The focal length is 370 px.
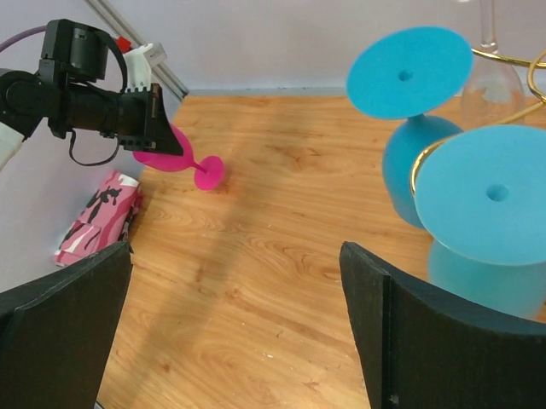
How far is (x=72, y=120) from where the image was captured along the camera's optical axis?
1.440ft

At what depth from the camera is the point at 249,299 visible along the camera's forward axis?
23.90 inches

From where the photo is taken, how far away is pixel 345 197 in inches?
24.30

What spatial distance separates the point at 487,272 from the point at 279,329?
15.00 inches

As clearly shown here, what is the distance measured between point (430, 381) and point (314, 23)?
25.84 inches

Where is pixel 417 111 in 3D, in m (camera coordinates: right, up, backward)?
(0.084, 0.055, -0.219)

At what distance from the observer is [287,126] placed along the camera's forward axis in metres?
0.75

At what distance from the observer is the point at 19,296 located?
85mm

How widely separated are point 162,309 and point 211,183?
0.26 metres

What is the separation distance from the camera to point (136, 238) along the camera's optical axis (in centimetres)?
80.3

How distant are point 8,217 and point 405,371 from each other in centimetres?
86.2

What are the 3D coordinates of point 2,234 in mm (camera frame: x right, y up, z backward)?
(-563, -63, -723)

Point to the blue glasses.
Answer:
[505, 192]

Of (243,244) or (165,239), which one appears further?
(165,239)

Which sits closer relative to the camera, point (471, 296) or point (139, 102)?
point (471, 296)

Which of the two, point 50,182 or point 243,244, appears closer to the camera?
point 243,244

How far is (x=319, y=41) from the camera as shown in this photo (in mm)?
666

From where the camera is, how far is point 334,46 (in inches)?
26.13
